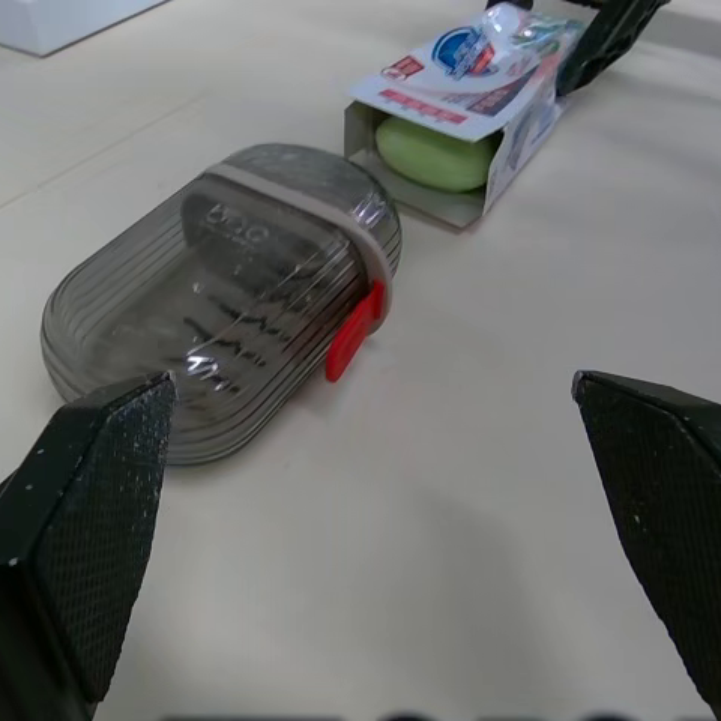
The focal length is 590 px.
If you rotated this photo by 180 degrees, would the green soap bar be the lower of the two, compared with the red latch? yes
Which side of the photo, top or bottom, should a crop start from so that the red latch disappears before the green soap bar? bottom
